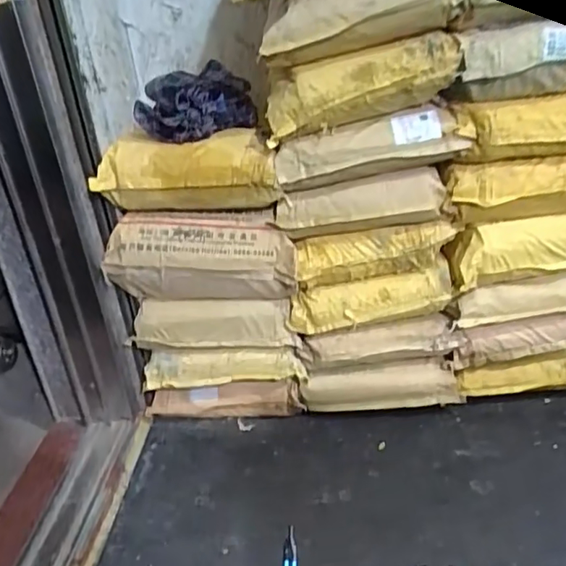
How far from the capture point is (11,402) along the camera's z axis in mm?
1829

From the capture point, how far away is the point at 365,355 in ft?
4.578

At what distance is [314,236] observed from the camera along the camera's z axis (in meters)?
1.325

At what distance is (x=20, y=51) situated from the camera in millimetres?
1113

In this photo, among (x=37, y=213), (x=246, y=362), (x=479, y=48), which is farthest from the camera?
(x=246, y=362)

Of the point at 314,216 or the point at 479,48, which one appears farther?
the point at 314,216

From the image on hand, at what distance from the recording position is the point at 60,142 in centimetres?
123.4

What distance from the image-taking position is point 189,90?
125.0cm

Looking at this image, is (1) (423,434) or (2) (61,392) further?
(2) (61,392)

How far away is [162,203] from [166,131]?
16.5 centimetres

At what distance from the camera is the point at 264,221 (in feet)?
4.345

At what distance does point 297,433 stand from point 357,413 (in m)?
0.162

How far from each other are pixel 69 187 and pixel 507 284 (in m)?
1.053

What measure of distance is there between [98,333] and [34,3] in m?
0.754

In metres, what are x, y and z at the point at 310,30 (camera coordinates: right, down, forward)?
(0.053, -0.481, 1.055)

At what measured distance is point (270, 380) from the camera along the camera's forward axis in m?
1.433

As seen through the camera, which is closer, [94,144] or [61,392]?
[94,144]

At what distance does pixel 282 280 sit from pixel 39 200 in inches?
23.18

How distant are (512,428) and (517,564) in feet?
1.123

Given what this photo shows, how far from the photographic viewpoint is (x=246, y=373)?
142.5 cm

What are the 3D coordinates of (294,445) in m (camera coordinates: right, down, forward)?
(0.028, 0.406, 1.387)

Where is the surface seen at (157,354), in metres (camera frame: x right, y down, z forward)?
(-0.324, 0.184, 1.432)

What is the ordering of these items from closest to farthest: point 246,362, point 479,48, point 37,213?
point 479,48, point 37,213, point 246,362
